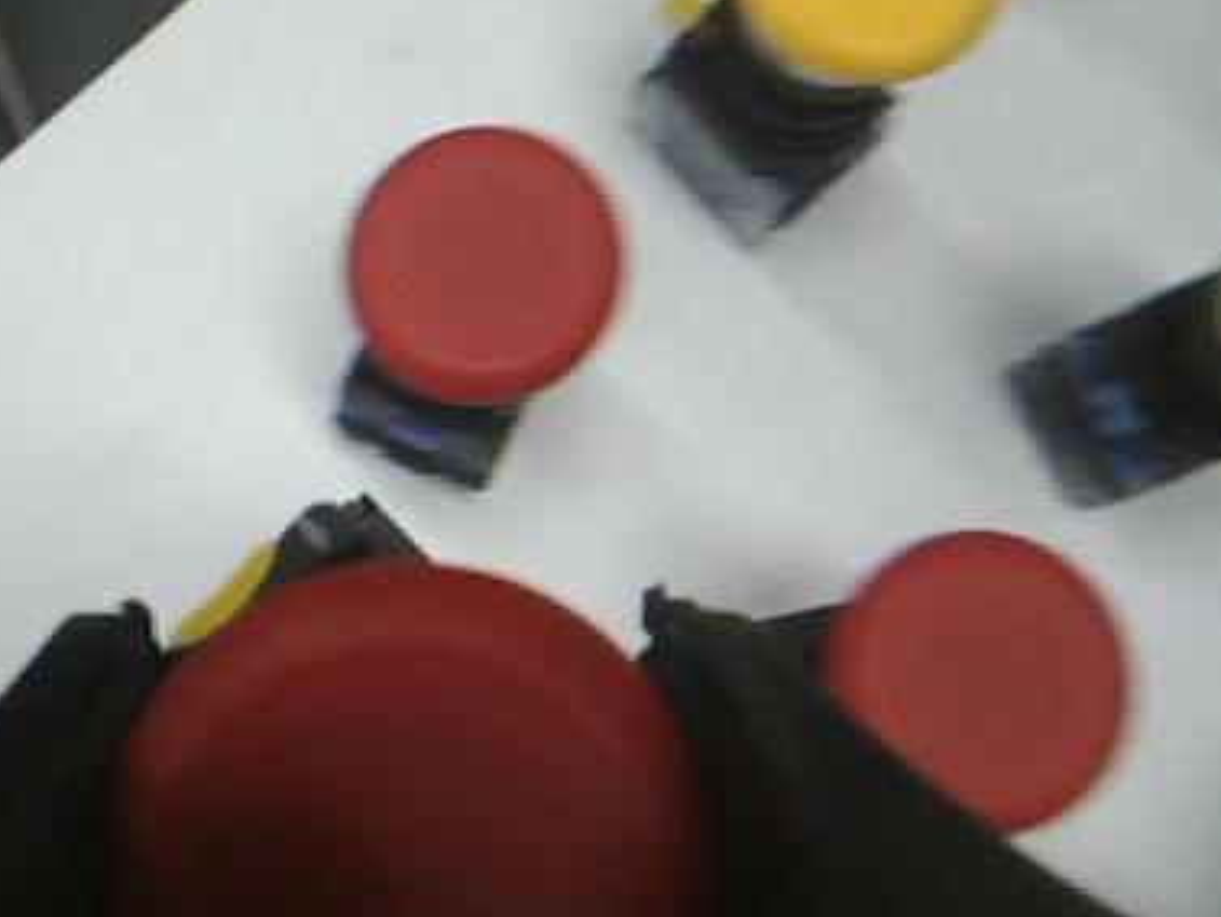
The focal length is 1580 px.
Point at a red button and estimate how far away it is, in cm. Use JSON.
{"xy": [487, 257], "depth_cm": 21.0}
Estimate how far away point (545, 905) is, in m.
0.098
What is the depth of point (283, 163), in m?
0.291
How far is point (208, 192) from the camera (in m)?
0.289
